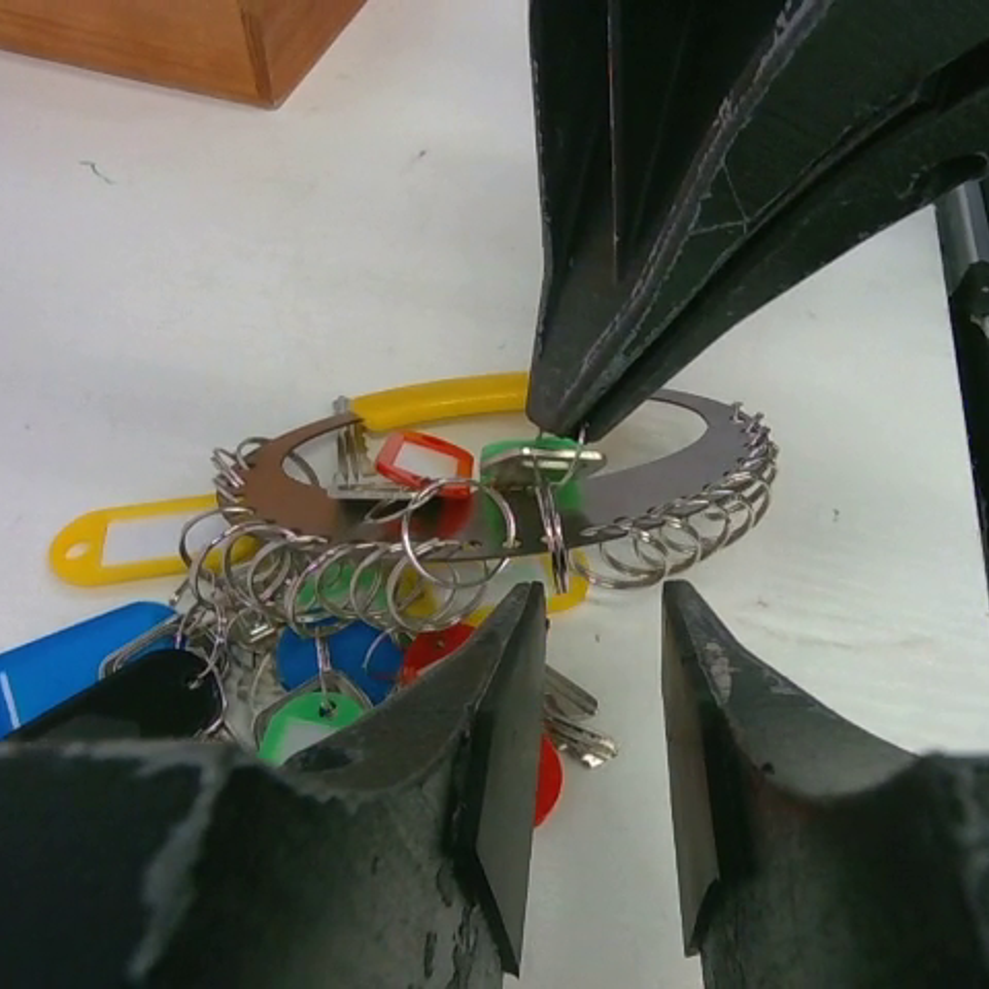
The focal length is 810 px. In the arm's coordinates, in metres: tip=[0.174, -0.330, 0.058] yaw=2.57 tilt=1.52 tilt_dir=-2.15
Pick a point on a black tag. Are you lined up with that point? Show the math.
Black tag: at (163, 695)
Where the gripper would land if lowered vertically: (584, 700)
Offset right in the picture: about -0.090 m
Offset up in the picture: about -0.007 m
Picture right, in the arm's axes = (cos(yaw), sin(yaw)) = (cos(2.57), sin(2.57)) = (-0.841, 0.541)
Picture up, in the arm's axes = (-sin(yaw), cos(yaw)) = (-0.541, -0.841)
Move = offset right * picture right + offset up * picture up = -0.090 * (-0.841, 0.541) + (-0.007) * (-0.541, -0.841) = (0.079, -0.043) m
Goal = tip + move = (0.174, -0.330) + (0.079, -0.043) = (0.253, -0.373) m
Length of the move = sqrt(0.079^2 + (-0.043)^2) = 0.090 m
Lined up (within 0.02 m)? 0.090 >= 0.02, so no
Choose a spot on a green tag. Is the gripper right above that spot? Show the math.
Green tag: at (316, 715)
Where the gripper would land if lowered vertically: (584, 700)
Offset right in the picture: about -0.057 m
Offset up in the picture: about -0.012 m
Picture right, in the arm's axes = (cos(yaw), sin(yaw)) = (cos(2.57), sin(2.57)) = (-0.841, 0.541)
Picture up, in the arm's axes = (-sin(yaw), cos(yaw)) = (-0.541, -0.841)
Move = offset right * picture right + offset up * picture up = -0.057 * (-0.841, 0.541) + (-0.012) * (-0.541, -0.841) = (0.054, -0.021) m
Goal = tip + move = (0.174, -0.330) + (0.054, -0.021) = (0.228, -0.351) m
Length of the move = sqrt(0.054^2 + (-0.021)^2) = 0.058 m
Lined up (within 0.02 m)? 0.058 >= 0.02, so no
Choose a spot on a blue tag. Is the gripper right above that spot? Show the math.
Blue tag: at (17, 685)
Where the gripper would land if lowered vertically: (584, 700)
Offset right in the picture: about -0.122 m
Offset up in the picture: about -0.004 m
Picture right, in the arm's axes = (cos(yaw), sin(yaw)) = (cos(2.57), sin(2.57)) = (-0.841, 0.541)
Picture up, in the arm's axes = (-sin(yaw), cos(yaw)) = (-0.541, -0.841)
Move = offset right * picture right + offset up * picture up = -0.122 * (-0.841, 0.541) + (-0.004) * (-0.541, -0.841) = (0.105, -0.063) m
Goal = tip + move = (0.174, -0.330) + (0.105, -0.063) = (0.279, -0.393) m
Length of the move = sqrt(0.105^2 + (-0.063)^2) = 0.122 m
Lined up (within 0.02 m)? 0.122 >= 0.02, so no
